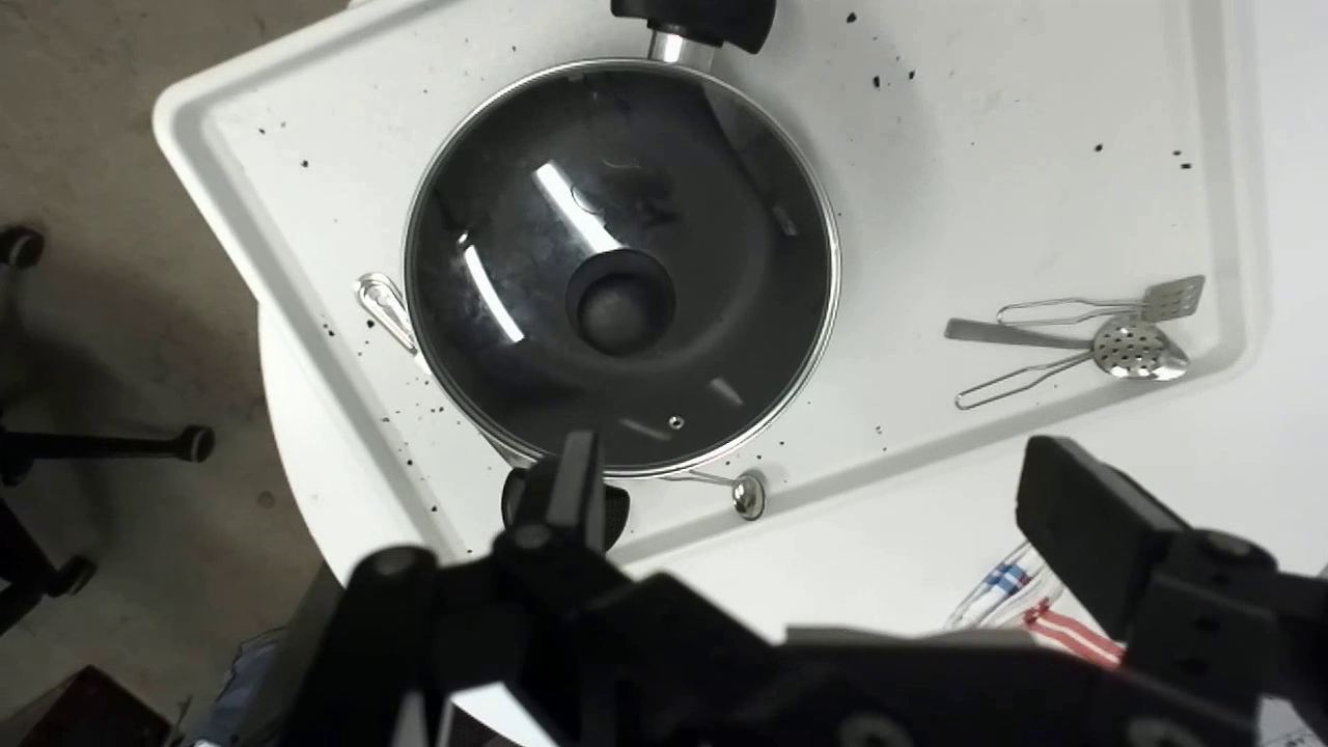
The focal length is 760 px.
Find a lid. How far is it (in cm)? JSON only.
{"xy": [727, 258], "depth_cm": 51.1}
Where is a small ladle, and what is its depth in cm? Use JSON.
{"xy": [748, 495], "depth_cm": 62.5}
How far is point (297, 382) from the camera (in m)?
0.591
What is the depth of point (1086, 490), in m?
0.137
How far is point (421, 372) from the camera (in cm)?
58.9
